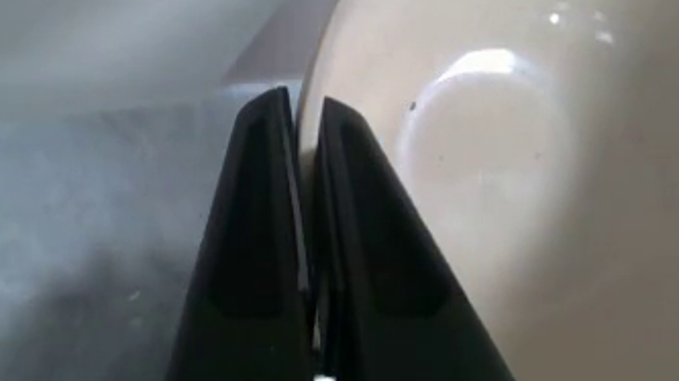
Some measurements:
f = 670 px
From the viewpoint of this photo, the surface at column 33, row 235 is 69 cm away.
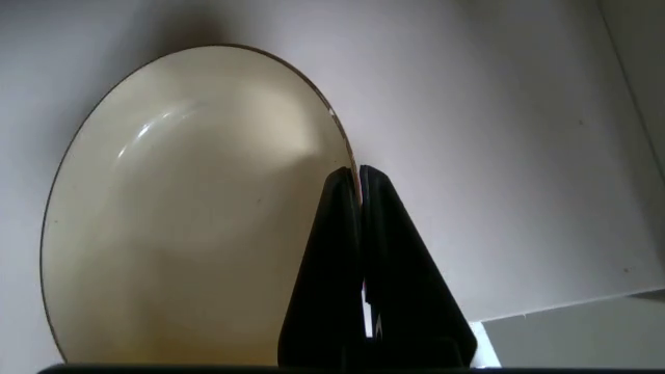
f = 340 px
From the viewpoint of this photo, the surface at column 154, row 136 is 18 cm away.
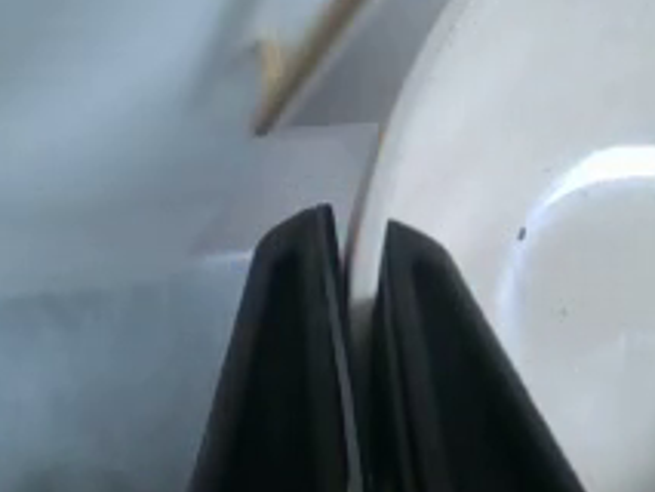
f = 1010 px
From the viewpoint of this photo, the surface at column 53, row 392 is 88 cm away.
